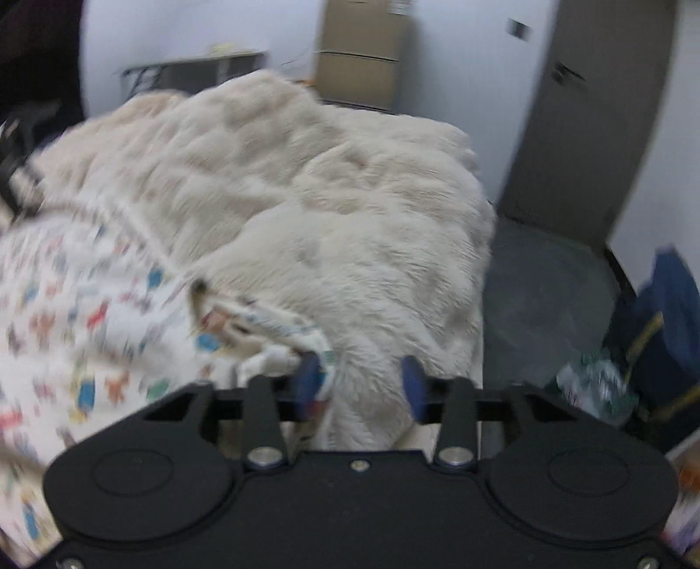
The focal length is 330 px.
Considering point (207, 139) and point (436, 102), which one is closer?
point (207, 139)

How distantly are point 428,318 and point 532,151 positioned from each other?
1678 mm

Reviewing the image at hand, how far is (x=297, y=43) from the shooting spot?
4.939 feet

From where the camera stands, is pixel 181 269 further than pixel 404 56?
No

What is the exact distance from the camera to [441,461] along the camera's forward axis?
0.057m

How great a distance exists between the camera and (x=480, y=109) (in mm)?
1505

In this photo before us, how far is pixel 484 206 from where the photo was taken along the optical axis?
1.572ft

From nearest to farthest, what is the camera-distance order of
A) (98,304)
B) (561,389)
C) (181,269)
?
(98,304) → (181,269) → (561,389)

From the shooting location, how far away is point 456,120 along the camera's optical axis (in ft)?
5.184

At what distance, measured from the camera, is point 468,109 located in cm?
152.5

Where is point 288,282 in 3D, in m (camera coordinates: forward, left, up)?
(0.221, 0.050, 0.003)

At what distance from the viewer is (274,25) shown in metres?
1.448

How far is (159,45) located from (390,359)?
9.075ft

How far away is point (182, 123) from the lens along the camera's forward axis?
0.367 metres

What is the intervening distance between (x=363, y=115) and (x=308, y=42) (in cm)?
114.1

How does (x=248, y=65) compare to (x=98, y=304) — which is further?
(x=248, y=65)

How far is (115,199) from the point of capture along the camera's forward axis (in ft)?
0.955

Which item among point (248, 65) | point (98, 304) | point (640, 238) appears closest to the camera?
point (98, 304)

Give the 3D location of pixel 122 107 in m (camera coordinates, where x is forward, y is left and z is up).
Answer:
(0.906, 0.974, 0.723)

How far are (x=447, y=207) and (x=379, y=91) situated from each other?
113.5 cm

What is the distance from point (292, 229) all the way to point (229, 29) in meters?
2.168

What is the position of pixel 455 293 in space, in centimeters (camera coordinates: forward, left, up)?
(35.3, -10.4, -0.9)

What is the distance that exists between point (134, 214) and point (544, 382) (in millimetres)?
1135
